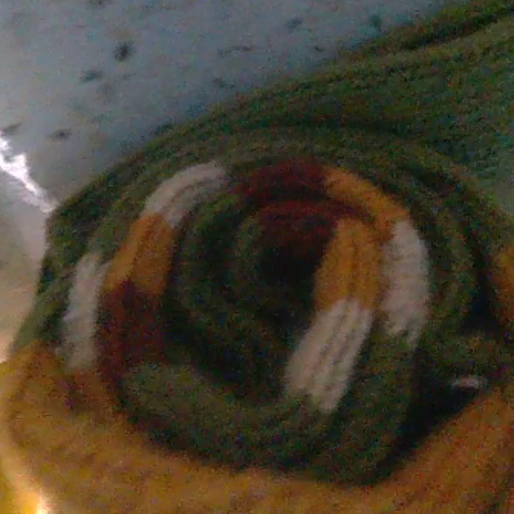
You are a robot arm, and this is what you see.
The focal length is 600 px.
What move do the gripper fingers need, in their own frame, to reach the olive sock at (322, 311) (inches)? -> 0.5 inches right, 1.2 inches up and 0.7 inches back
